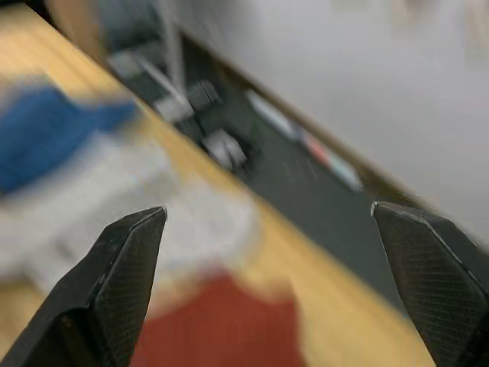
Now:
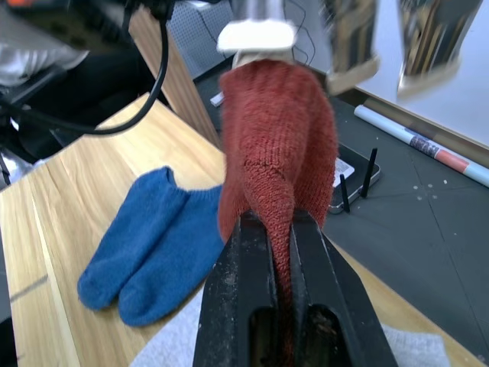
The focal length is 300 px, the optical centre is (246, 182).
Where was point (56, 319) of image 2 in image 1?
out of view
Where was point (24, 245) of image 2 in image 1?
out of view
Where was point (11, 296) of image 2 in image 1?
out of view
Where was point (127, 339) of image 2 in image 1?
out of view
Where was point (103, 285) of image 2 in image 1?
out of view
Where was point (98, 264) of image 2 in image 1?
out of view
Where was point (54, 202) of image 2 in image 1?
out of view
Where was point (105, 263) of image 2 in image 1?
out of view
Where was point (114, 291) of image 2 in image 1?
out of view
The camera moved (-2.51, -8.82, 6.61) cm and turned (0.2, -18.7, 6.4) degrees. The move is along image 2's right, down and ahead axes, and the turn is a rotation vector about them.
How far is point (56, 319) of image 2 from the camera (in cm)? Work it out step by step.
Match in image 1: out of view, so can't triangulate
Estimated depth ≈ 30.8 cm
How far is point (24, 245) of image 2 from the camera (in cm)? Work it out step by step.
Match in image 1: out of view, so can't triangulate
Estimated depth ≈ 39.0 cm
